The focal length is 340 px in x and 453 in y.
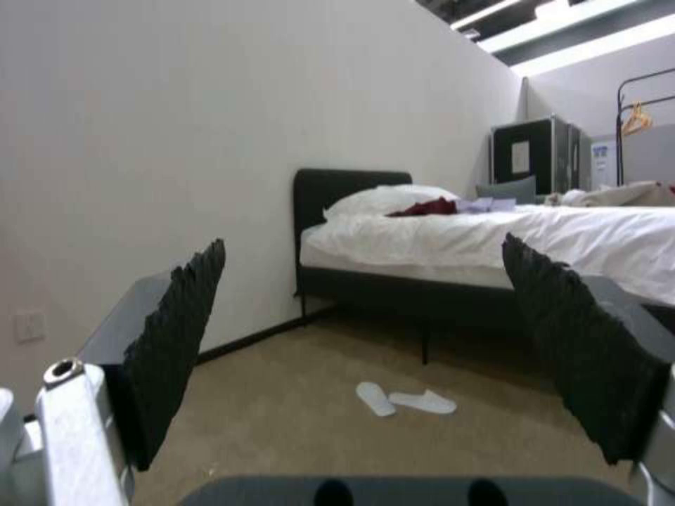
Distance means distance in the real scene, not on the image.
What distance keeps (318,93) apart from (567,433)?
6.641ft

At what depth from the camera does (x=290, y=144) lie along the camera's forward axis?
7.401 ft

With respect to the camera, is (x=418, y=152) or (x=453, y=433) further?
(x=418, y=152)

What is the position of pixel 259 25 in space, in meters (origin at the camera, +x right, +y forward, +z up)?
(-0.478, 2.075, 1.033)

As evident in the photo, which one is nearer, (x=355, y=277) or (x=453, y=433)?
(x=453, y=433)

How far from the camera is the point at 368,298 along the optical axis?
1.904 meters

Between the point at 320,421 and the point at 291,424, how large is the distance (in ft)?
0.370

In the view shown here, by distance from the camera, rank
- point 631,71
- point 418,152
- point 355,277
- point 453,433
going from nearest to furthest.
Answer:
point 453,433
point 355,277
point 418,152
point 631,71

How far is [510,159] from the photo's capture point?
4.326 m

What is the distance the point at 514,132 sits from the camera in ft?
14.113

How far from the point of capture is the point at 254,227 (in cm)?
209.6

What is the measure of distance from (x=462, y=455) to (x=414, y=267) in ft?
2.368

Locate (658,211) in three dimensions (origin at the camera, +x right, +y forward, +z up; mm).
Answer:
(1009, 1083, 98)

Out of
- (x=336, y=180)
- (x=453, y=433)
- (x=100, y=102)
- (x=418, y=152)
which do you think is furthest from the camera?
(x=418, y=152)

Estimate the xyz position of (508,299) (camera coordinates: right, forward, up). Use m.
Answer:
(0.679, 1.368, -0.139)

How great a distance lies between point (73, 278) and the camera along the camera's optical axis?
1477mm

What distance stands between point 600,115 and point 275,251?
487.2 centimetres

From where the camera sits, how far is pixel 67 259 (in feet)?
4.797

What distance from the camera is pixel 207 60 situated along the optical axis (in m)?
1.857

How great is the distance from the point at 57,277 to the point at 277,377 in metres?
0.991

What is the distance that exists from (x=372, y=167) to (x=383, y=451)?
200.0cm

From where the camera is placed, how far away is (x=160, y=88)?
170.1cm
